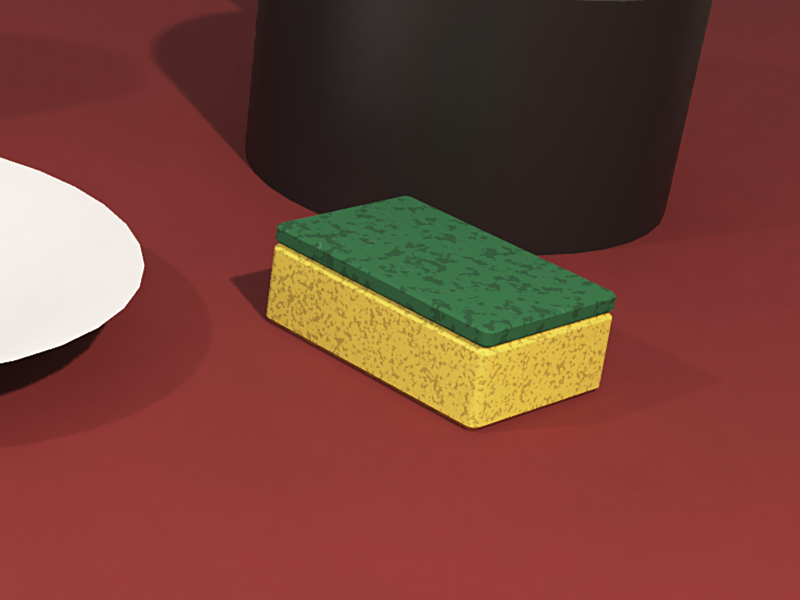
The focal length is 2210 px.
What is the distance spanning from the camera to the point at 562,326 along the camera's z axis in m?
0.662

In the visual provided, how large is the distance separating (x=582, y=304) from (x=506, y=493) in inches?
2.99

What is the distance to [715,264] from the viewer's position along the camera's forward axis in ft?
2.647

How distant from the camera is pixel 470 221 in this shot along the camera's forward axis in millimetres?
780

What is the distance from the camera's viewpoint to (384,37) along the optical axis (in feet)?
2.499

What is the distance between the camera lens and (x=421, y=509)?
0.600 m

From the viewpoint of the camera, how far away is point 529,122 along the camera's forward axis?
0.767m

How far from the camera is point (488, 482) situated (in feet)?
2.035

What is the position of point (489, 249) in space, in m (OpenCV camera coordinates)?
(0.028, -0.016, 0.695)

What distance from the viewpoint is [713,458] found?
65.5 cm

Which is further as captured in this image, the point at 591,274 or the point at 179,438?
the point at 591,274

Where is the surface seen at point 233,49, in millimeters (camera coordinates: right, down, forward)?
(-73, -110, 974)

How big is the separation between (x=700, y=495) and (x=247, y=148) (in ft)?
0.912

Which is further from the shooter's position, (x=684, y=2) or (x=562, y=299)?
(x=684, y=2)

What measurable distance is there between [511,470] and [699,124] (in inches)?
14.67

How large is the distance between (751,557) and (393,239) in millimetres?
160

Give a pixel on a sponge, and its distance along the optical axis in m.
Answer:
(440, 309), 0.646 m

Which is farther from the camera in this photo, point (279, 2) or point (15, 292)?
point (279, 2)
